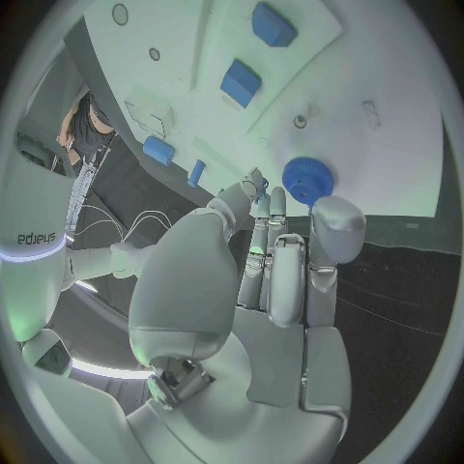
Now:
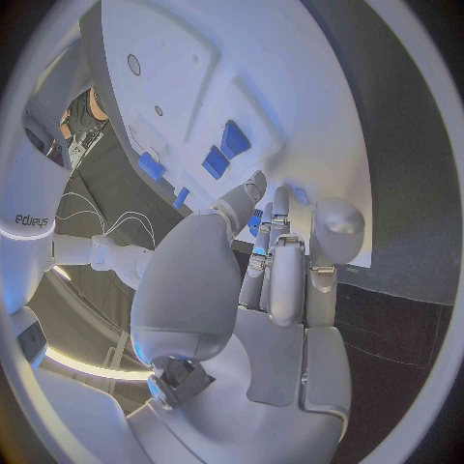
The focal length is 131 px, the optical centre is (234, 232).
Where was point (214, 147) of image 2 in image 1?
[235, 64]
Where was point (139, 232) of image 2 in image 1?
[161, 232]
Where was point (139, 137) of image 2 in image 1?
[137, 110]
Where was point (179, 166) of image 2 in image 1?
[189, 133]
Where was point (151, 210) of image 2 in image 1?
[169, 208]
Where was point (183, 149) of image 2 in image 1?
[191, 100]
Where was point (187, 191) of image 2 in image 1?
[202, 165]
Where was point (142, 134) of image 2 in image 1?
[140, 104]
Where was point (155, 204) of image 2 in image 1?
[172, 202]
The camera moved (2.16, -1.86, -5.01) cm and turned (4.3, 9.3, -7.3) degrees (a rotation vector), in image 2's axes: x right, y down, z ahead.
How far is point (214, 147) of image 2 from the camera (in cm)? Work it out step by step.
Same point in image 1: (235, 64)
Lens distortion: too large to triangulate
Depth by eye ≈ 11.7 cm
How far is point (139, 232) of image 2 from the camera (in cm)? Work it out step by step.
Same point in image 1: (161, 232)
Lens distortion: too large to triangulate
Depth by eye ≈ 108.7 cm
